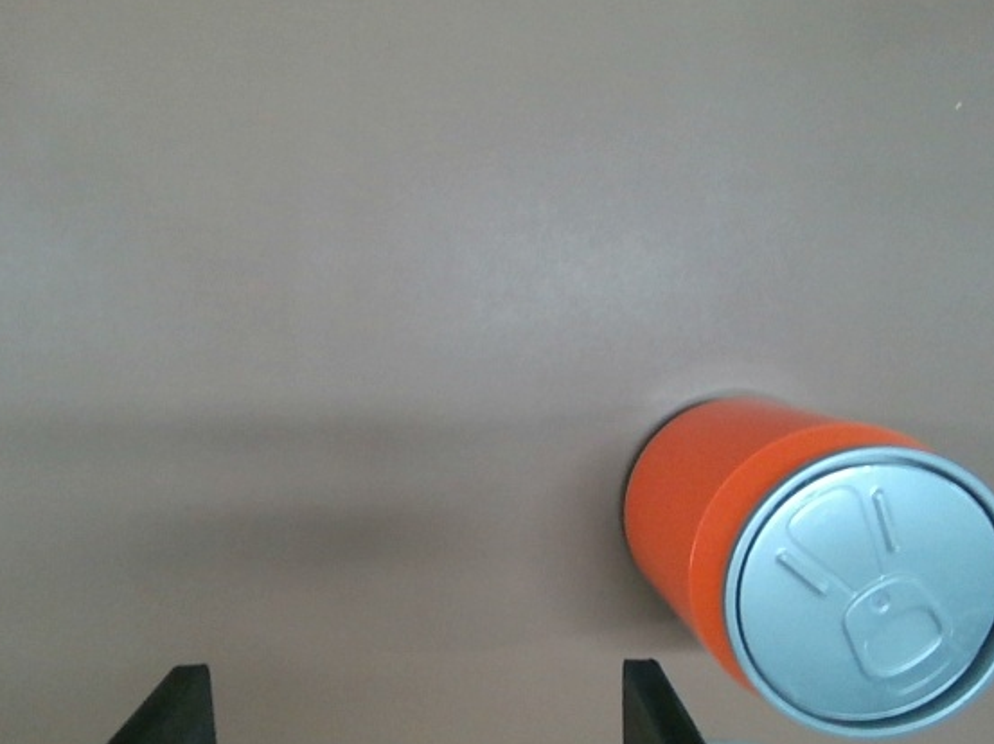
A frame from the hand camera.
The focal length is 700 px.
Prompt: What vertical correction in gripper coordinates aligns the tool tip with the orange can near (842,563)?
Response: down by 0.044 m

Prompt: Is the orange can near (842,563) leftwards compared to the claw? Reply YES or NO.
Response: NO

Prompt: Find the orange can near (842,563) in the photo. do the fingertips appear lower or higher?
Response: lower

